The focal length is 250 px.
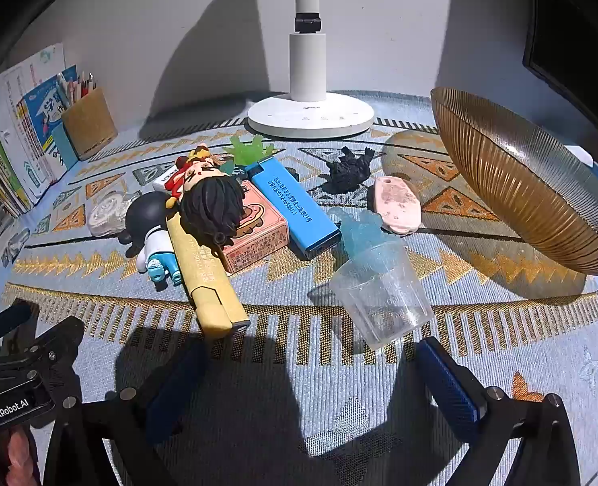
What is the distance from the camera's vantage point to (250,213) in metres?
0.14

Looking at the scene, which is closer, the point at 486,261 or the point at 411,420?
the point at 411,420

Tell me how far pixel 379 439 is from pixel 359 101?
35.5cm

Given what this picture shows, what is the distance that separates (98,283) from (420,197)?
256 millimetres

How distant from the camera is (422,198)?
179 mm

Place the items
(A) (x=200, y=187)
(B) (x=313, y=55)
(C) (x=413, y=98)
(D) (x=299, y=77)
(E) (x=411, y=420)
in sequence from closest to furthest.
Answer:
(E) (x=411, y=420)
(A) (x=200, y=187)
(B) (x=313, y=55)
(D) (x=299, y=77)
(C) (x=413, y=98)

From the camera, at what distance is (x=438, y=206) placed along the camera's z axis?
0.17 meters

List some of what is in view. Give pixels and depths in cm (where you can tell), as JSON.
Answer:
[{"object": "pink box", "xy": [259, 233], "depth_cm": 13.0}, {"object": "dark-haired doll", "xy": [208, 201], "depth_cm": 11.0}, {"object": "patterned mat", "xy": [307, 426], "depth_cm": 8.3}, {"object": "blue lighter", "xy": [293, 205], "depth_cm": 14.7}, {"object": "ribbed bowl", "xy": [528, 185]}, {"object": "clear cup", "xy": [381, 295]}]

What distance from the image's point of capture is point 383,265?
0.309 ft

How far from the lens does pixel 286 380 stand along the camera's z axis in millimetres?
98

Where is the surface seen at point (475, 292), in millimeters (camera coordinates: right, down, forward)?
(107, 28, 121)

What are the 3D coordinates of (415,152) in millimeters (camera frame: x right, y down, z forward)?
(121, -99, 231)

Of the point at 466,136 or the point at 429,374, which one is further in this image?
the point at 466,136

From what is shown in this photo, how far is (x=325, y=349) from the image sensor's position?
0.351 ft

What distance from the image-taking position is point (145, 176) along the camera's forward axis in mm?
227

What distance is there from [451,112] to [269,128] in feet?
0.58

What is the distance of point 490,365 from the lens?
90 millimetres

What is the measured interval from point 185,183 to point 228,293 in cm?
6.0
